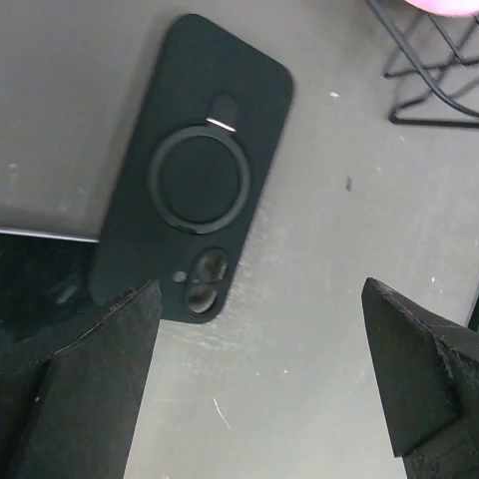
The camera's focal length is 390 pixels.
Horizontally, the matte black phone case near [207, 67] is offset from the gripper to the left.
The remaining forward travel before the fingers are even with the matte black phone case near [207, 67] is one hundred five millimetres.
